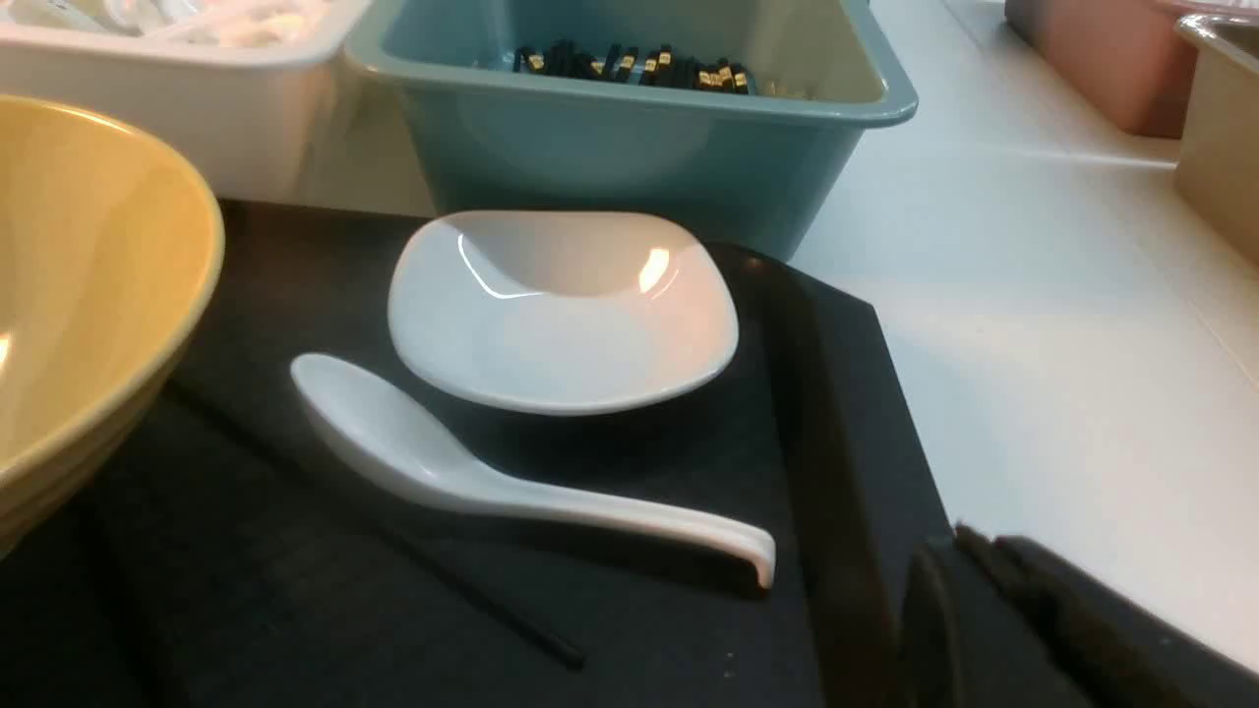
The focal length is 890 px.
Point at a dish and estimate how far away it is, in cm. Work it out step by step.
Pixel: (562, 311)
Opposite edges: (389, 313), (735, 313)
Apparent span = 735 - 389 = 346 px
True span ≈ 12.4 cm
Depth = focal length * true span / apparent span = 890 * 12.4 / 346 = 31.9 cm
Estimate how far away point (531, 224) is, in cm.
36.8
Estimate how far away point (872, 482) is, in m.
0.277
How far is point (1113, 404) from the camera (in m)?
0.379
